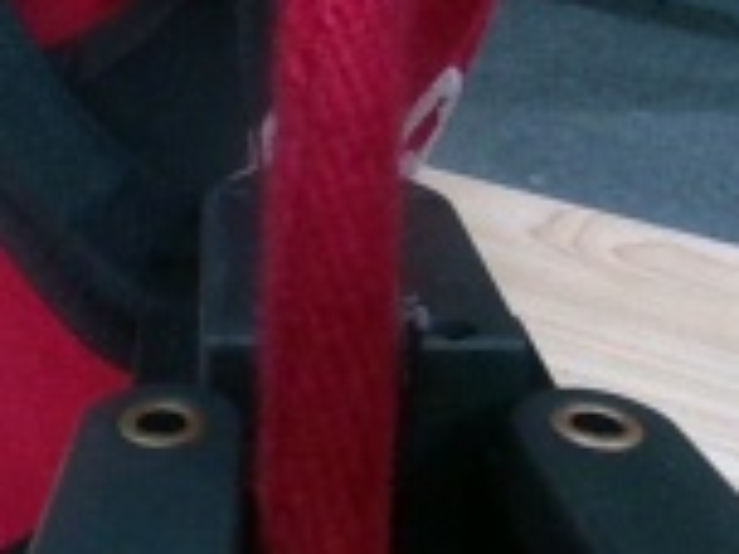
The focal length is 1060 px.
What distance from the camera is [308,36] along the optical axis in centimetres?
6.8

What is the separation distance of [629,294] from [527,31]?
1350 mm

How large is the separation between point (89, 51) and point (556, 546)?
113mm

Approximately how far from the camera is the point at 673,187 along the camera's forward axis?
143.1cm

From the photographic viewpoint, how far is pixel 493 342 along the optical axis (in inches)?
3.25

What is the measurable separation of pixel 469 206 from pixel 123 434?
331 millimetres

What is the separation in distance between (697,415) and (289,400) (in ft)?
0.968

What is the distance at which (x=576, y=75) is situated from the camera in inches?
62.94

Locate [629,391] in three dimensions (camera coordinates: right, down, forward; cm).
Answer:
(7.9, 3.5, 34.8)

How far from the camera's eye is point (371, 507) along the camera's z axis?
7.3 centimetres

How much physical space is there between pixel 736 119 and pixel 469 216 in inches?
50.61

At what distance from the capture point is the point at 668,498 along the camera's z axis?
0.234 feet

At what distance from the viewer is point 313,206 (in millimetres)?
70

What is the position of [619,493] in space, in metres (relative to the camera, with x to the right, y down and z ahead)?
(0.016, 0.014, 0.071)

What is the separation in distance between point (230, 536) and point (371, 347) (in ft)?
0.052

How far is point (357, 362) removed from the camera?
0.235ft

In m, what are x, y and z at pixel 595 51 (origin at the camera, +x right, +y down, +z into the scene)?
(0.336, -0.345, 1.651)

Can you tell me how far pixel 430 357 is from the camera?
0.267 ft
